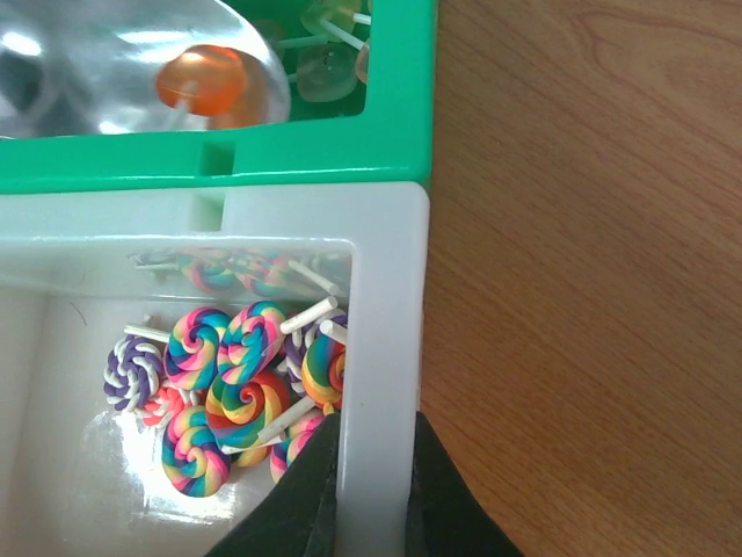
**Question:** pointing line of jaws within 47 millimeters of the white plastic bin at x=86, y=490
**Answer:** no

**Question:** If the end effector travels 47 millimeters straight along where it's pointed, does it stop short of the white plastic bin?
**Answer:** no

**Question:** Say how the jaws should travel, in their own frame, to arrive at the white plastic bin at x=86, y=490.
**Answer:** left 98 millimeters, down 59 millimeters and forward 33 millimeters

